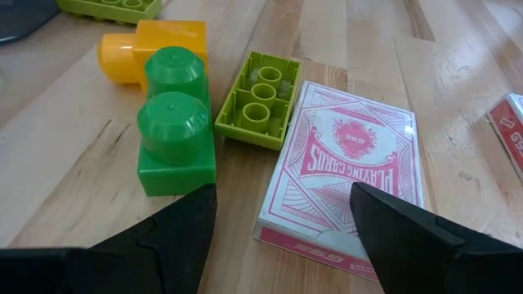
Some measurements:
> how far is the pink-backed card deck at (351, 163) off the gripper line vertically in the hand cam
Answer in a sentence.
To line the gripper up with the pink-backed card deck in its own frame, it must move 1 centimeter up.
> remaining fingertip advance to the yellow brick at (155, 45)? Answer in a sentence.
In the pointing direction, the distance still to close between the jaws and the yellow brick at (155, 45) is 4 centimeters.
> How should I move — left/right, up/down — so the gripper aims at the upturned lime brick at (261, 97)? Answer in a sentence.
In the wrist camera view, aligning the jaws with the upturned lime brick at (261, 97) takes a move of 1 centimeter to the left and 3 centimeters up.
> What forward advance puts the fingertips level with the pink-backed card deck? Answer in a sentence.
Along where the gripper points, the separation between its tips and the pink-backed card deck is 1 centimeter.
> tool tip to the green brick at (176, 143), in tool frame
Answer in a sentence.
The end effector reaches the green brick at (176, 143) with its fingertips after moving 4 centimeters to the left, 2 centimeters up and 0 centimeters back.
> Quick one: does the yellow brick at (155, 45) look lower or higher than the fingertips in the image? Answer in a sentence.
The yellow brick at (155, 45) is higher in the image.
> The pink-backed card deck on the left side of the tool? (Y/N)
N
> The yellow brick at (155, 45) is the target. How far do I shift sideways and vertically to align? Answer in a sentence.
To center the yellow brick at (155, 45) on the tool axis, the gripper moves 6 centimeters to the left and 6 centimeters up.
